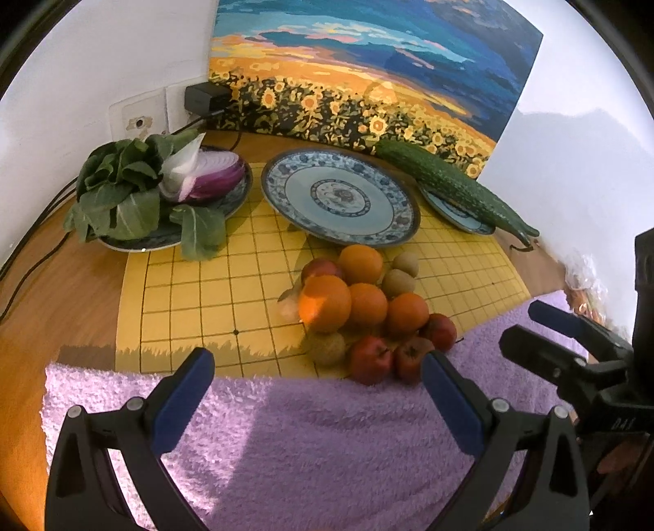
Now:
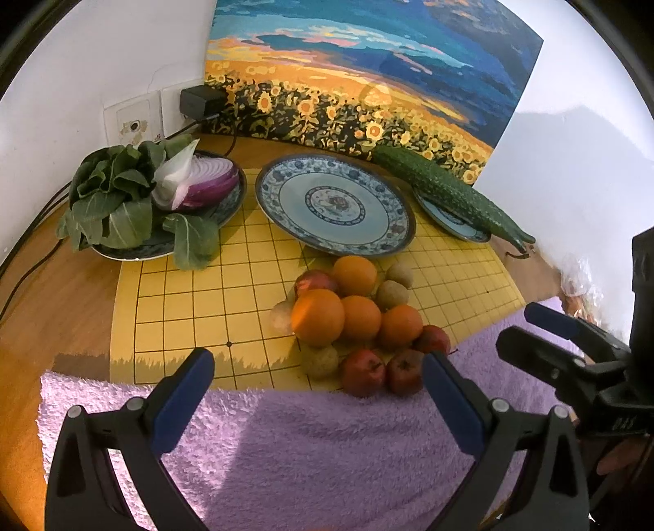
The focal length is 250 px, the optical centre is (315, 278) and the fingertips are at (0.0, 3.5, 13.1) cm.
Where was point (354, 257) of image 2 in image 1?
[359, 246]
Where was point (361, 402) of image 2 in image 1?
[368, 390]
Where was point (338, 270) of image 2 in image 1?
[344, 259]
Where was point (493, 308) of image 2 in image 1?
[498, 299]
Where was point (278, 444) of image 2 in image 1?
[285, 432]
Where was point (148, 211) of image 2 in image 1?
[155, 202]
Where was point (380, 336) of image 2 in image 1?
[387, 323]
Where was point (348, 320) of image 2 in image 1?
[354, 307]
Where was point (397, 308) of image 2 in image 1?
[403, 295]
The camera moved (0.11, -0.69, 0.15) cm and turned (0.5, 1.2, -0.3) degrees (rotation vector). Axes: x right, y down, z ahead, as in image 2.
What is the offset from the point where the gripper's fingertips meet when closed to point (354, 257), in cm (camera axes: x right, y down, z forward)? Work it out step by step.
Match in image 1: (359, 246)
Lens distortion: small
Without the rotation = (359, 246) rotated by (-0.5, -1.2, 0.3) degrees = (354, 249)
Disparity in y = 249 - 257 = -8 px, too small to triangulate
Depth by eye ~ 19.3 cm
Right of the camera = (x - centre x) * depth / focal length = (354 - 315) * 19.3 / 250 = 3.0 cm
Down from the camera = (y - centre y) * depth / focal length = (257 - 278) * 19.3 / 250 = -1.6 cm
Offset = (right, down, depth) - fingertips = (3.0, -1.6, 19.3) - (0.0, 3.5, 13.1) = (3.0, -5.1, 6.2) cm
Between the fingers? no
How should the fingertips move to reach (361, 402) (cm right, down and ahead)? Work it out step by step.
Match in image 1: (368, 390)
Lens distortion: too large to triangulate
Depth by eye ~ 14.6 cm
Right of the camera ~ 3.0 cm
Down from the camera ~ 8.0 cm
Offset = (right, down, depth) - fingertips = (3.0, 8.0, 14.6) - (0.0, 3.5, 13.1) = (3.0, 4.5, 1.5) cm
Between the fingers? no
